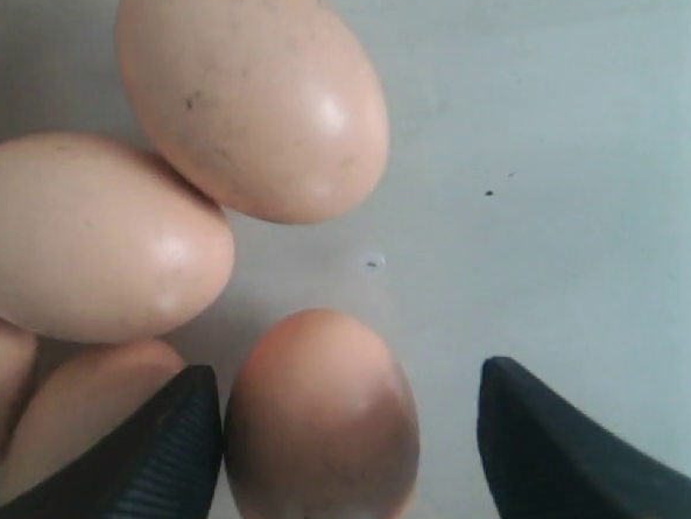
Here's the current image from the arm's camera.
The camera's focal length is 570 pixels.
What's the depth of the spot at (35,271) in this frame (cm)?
10.4 centimetres.
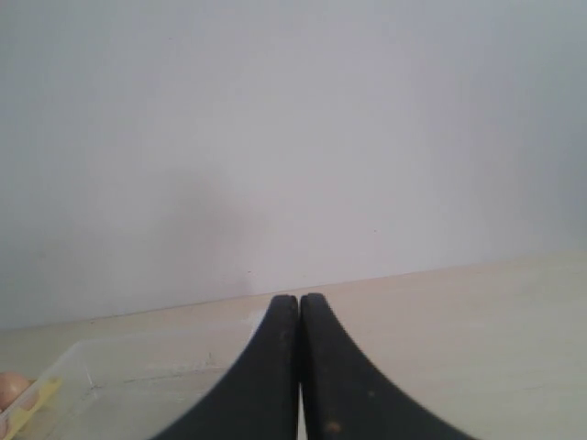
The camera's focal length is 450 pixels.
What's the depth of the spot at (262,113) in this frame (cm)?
65.8 centimetres.
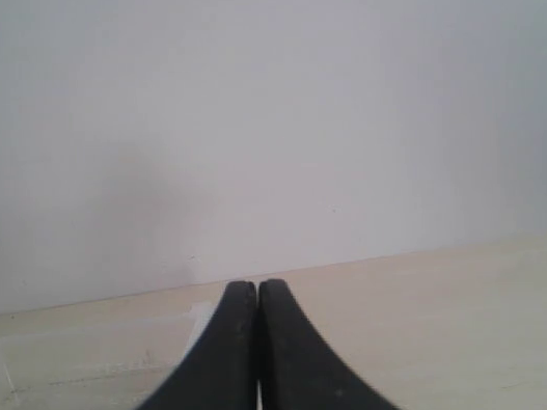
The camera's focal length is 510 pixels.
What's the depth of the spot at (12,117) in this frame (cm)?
65.4 centimetres.
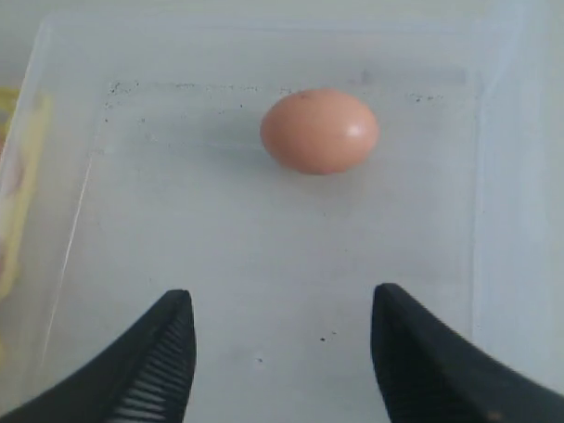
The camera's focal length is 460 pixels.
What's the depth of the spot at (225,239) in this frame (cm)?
25.4 centimetres.
